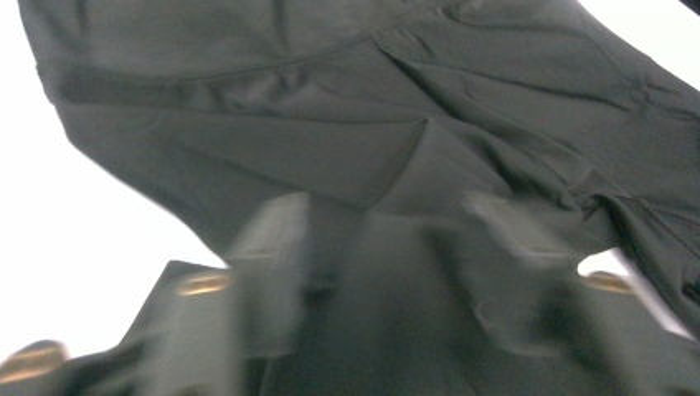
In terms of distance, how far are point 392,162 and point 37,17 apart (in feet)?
0.595

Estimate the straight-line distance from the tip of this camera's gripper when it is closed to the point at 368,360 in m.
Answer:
0.046

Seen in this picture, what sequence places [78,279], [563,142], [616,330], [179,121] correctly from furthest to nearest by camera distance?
[563,142] > [179,121] > [78,279] > [616,330]

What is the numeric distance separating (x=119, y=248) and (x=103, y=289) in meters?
0.016

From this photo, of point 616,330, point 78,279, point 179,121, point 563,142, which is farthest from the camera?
point 563,142

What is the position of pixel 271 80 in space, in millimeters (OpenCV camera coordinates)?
(-41, -62, 186)

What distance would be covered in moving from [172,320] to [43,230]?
0.109 meters

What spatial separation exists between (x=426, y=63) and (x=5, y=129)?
8.23 inches

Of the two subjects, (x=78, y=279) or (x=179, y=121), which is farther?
(x=179, y=121)

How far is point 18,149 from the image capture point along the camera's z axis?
14.1cm

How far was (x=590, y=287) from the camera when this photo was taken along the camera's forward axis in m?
0.065

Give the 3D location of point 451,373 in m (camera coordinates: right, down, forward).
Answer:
(0.037, 0.063, 0.129)

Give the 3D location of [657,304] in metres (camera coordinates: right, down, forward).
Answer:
(0.163, 0.056, 0.188)

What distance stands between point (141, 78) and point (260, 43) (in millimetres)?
63

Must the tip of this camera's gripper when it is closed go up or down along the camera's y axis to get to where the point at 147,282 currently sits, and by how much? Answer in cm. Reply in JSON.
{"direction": "down", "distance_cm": 2.4}

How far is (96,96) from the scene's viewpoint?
0.491ft

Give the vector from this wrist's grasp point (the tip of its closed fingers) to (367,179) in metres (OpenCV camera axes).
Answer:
(-0.002, -0.016, 0.053)

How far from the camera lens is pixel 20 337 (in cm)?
11.5

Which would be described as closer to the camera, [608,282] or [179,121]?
[608,282]

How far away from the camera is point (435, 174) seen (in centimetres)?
17.5

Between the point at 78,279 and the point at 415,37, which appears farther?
the point at 415,37

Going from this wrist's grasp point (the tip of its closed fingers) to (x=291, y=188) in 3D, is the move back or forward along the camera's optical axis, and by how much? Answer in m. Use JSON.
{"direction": "forward", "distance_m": 0.042}

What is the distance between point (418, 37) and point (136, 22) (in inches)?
6.40

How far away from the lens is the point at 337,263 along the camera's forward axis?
0.139 m

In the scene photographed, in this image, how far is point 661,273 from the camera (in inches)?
7.53

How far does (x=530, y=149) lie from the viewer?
210mm

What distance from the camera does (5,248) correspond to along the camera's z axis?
0.125 m
